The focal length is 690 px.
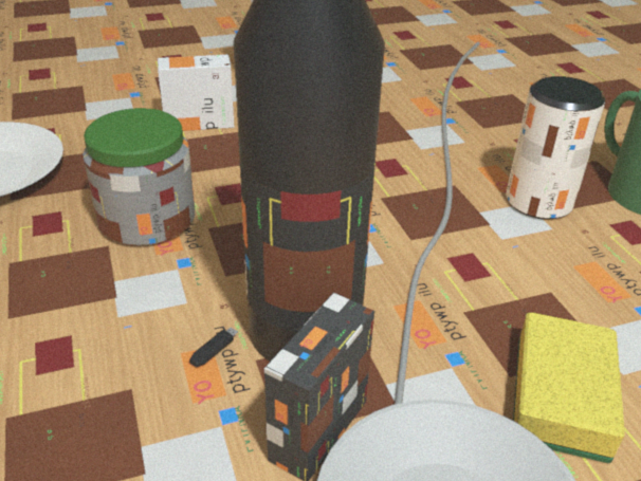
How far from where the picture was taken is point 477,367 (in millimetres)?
516

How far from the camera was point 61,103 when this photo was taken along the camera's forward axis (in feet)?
2.763

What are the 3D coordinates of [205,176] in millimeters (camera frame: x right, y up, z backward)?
(-119, 67, -719)

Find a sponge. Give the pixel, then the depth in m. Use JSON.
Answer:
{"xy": [570, 387], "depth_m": 0.462}

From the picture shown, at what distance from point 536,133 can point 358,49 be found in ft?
0.995

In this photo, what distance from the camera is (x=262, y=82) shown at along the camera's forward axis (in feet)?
1.248

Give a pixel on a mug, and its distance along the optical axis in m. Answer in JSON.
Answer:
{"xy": [637, 152], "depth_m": 0.658}

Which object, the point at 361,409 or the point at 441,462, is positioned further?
the point at 361,409

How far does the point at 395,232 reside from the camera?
649 mm

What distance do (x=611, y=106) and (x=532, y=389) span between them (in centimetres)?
38.4

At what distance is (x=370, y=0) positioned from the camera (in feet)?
3.836

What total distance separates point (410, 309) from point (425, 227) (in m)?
0.122

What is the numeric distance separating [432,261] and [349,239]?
0.186 m

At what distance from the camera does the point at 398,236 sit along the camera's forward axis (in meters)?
0.643

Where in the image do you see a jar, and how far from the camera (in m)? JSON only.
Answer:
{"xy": [140, 176], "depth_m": 0.573}

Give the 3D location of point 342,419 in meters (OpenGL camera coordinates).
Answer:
(0.014, -0.116, -0.451)

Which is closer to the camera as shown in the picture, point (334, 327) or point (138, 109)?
point (334, 327)

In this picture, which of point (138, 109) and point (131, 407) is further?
point (138, 109)

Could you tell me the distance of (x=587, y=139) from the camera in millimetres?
619

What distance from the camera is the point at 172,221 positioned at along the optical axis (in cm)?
61.5
